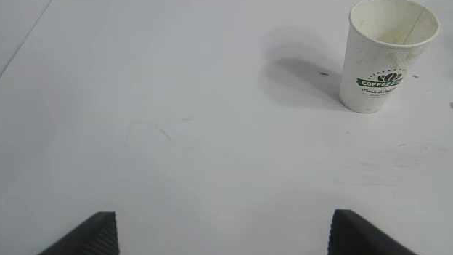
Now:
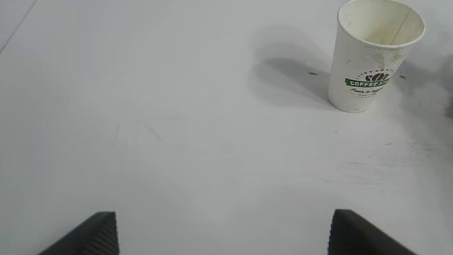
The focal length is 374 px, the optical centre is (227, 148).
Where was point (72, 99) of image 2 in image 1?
[84, 101]
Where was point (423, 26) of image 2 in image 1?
[437, 25]
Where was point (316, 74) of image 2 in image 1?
[327, 74]
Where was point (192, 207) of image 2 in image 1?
[202, 209]
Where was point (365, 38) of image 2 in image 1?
[377, 38]
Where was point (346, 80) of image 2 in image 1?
[358, 80]
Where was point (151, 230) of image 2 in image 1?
[162, 232]
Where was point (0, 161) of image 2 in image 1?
[14, 163]
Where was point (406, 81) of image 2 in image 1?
[418, 81]
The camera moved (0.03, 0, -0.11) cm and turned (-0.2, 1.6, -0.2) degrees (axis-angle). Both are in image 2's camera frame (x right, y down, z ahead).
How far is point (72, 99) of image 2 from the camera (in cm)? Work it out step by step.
Same point in image 1: (84, 101)
Lens distortion: small
Without the rotation = (84, 101) rotated by (0.2, -1.6, 0.2) degrees = (72, 99)
Shift in x = 72 - 72 = 0 px, too small to triangulate
Depth ≈ 47.7 cm
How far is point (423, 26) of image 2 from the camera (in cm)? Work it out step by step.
Same point in image 1: (437, 25)
Lens distortion: small
Without the rotation = (437, 25) rotated by (0.2, -1.6, 0.2) degrees = (424, 26)
Shift in x = 424 - 423 = 1 px, too small to triangulate
Depth ≈ 36.8 cm
